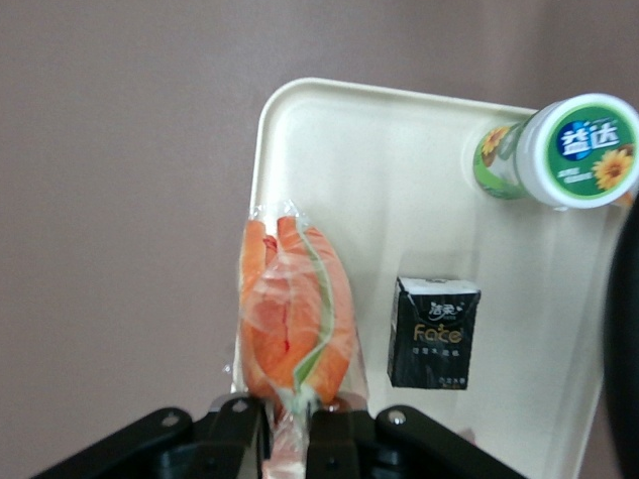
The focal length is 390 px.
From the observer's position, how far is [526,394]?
0.291m

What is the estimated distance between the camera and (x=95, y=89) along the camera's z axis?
0.860ft

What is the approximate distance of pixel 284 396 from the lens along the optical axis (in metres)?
0.119

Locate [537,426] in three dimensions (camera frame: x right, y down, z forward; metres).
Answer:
(0.168, 0.144, 0.295)

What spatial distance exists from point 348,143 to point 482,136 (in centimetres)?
9.0

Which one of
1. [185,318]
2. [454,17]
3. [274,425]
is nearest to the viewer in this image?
[274,425]

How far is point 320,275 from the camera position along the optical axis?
0.488ft

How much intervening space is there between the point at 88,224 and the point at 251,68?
6.27 inches

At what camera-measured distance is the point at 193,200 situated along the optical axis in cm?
27.3

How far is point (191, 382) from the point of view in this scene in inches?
11.56

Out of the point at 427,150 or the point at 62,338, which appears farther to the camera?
the point at 62,338

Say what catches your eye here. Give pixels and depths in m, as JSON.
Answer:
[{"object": "sandwich", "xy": [295, 316], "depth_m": 0.132}]

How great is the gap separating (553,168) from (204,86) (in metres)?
0.216

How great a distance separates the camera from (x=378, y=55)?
256 millimetres

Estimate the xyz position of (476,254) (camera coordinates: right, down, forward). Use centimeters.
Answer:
(11.2, 1.1, 27.4)

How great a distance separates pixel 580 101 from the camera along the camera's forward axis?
0.179 metres

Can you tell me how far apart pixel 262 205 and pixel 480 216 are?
0.151 metres

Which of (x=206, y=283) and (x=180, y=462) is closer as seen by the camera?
(x=180, y=462)
